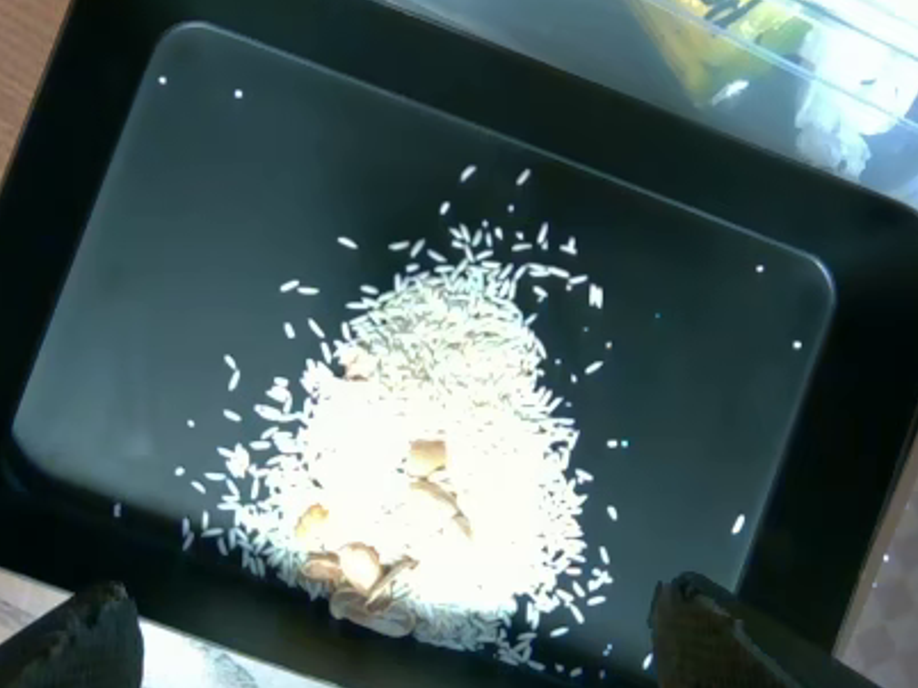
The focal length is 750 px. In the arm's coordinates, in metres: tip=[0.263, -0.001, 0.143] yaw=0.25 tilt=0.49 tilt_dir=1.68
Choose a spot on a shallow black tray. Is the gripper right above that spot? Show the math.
Shallow black tray: pixel (731, 204)
Spot straight below the gripper: (353, 474)
Error right in the picture ≈ 0.123 m
Error up in the picture ≈ 0.088 m
Picture right, in the arm's axes = (cos(yaw), sin(yaw)) = (cos(0.25), sin(0.25)) = (0.969, 0.247)
Picture up, in the arm's axes = (-sin(yaw), cos(yaw)) = (-0.247, 0.969)
Move = error right · picture right + error up · picture up = 0.123 · (0.969, 0.247) + 0.088 · (-0.247, 0.969) = (0.097, 0.116) m
Goal = tip + move = (0.263, -0.001) + (0.097, 0.116) = (0.360, 0.115) m
Distance to move = √(0.097² + 0.116²) = 0.151 m
Lined up (within 0.02 m)? 0.151 ≥ 0.02, so no
